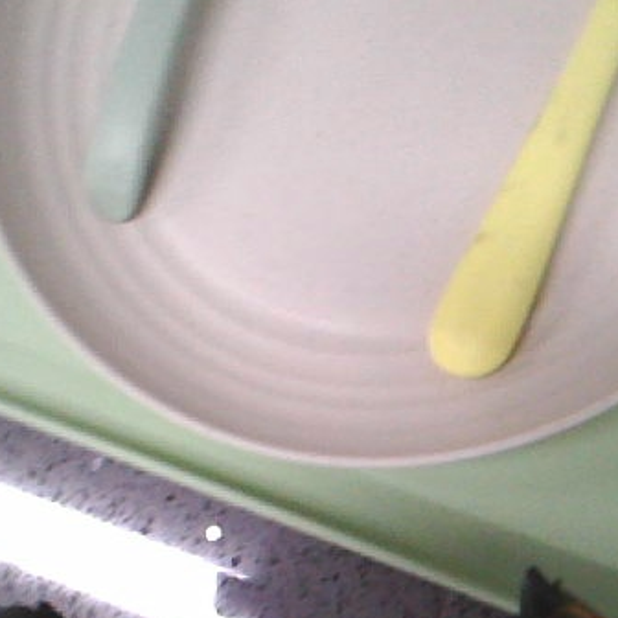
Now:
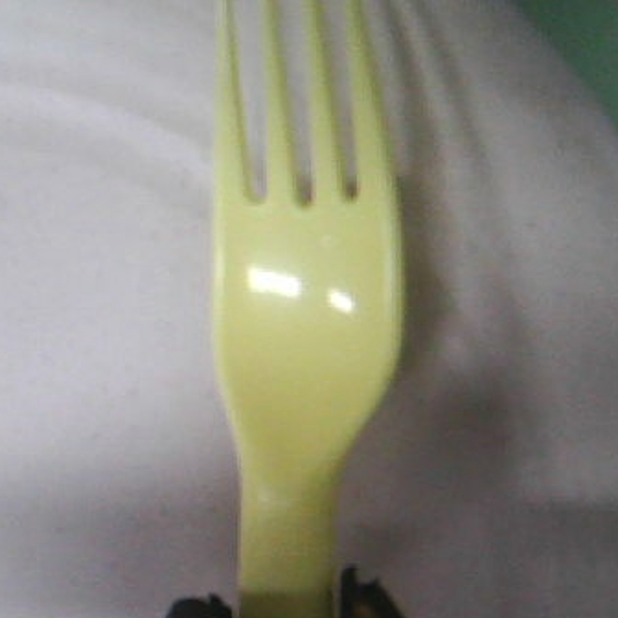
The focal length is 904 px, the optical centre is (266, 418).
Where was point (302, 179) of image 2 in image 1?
out of view
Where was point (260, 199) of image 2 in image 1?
out of view
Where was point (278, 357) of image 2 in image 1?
out of view
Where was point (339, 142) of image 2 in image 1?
out of view
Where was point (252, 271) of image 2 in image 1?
out of view
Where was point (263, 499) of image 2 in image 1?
out of view
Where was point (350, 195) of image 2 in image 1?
out of view
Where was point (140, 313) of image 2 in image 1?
out of view
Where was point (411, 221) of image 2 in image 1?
out of view
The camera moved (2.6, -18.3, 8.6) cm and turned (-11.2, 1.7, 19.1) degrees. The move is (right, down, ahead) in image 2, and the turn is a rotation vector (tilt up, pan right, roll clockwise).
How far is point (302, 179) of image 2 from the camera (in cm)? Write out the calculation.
Match in image 1: out of view, so can't triangulate
Depth ≈ 11.8 cm
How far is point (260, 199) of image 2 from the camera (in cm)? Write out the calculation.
Match in image 1: out of view, so can't triangulate
Depth ≈ 11.8 cm
